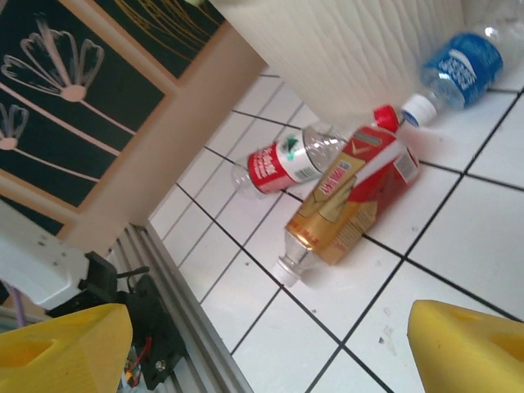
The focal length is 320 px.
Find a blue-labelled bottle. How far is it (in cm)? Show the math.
Location: (461, 71)
Edge pixels: (448, 42), (489, 86)
Span in pixels = sqrt((489 - 448)^2 + (86 - 42)^2) = 60 px
Actual span: about 5.9 cm
Distance from the camera = focal length * actual span / span in pixels = 320 * 5.9 / 60 = 31.5 cm
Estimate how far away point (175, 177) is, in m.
0.73
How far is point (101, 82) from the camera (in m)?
0.63
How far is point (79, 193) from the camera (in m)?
0.67
